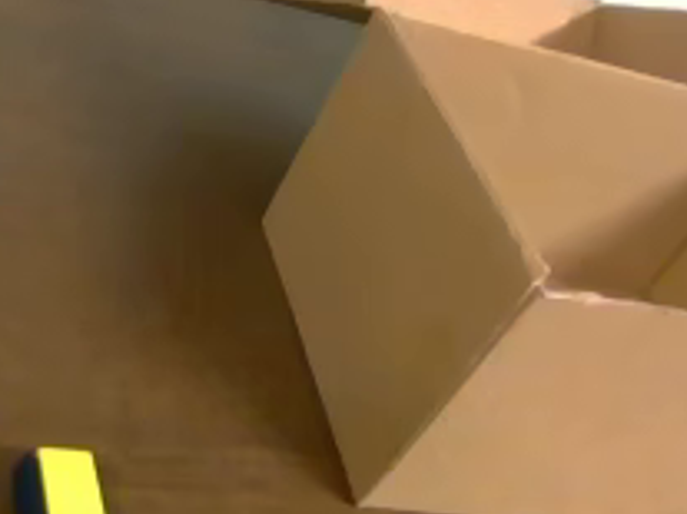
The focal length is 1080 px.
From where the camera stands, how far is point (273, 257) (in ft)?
1.373

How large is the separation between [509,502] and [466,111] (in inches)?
5.67

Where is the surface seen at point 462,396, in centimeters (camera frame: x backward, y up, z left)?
(-31.4, -3.8, -3.1)

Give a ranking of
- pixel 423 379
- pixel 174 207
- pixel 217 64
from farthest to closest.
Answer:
pixel 217 64, pixel 174 207, pixel 423 379

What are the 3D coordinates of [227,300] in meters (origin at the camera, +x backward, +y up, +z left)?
(-0.386, -0.015, 0.042)

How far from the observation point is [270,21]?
58.1cm

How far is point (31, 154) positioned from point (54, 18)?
112 mm

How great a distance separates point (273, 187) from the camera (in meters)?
0.457

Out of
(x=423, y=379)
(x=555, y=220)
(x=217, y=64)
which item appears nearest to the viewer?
(x=423, y=379)

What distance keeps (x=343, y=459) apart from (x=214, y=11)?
0.288m

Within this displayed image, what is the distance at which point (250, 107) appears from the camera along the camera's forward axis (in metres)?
0.498

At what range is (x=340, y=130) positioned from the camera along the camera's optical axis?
39.0 centimetres

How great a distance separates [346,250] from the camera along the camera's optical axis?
0.375m

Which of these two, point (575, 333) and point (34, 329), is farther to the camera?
point (34, 329)

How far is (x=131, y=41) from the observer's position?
0.496m

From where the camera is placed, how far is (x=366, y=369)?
35.0 centimetres

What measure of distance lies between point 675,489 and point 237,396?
0.141 m

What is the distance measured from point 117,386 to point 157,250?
0.072 m

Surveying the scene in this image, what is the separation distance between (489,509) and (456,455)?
0.036m

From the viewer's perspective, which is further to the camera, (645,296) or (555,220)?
(645,296)

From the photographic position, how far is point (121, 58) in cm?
48.2

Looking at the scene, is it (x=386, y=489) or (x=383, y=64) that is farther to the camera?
(x=383, y=64)

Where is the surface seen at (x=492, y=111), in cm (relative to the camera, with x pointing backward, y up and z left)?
(-42.5, 5.5, -5.3)
